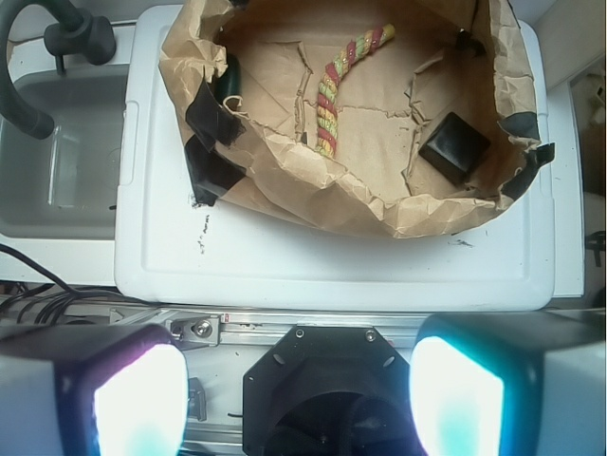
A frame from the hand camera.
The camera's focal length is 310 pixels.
Q: What distance is the spot at (234, 43) from the camera at, in cm?
A: 30 cm
Q: From the spot at (74, 53), how far is the spot at (98, 96), in cm?
A: 5 cm
Q: From the camera's point of view, is the spot at (305, 29) more than 40 cm away?
A: no
Q: The spot at (285, 317) closer than 50 cm to the lens?
A: yes
Q: Would you say the spot at (326, 281) sits under 60 cm away from the camera?
A: yes
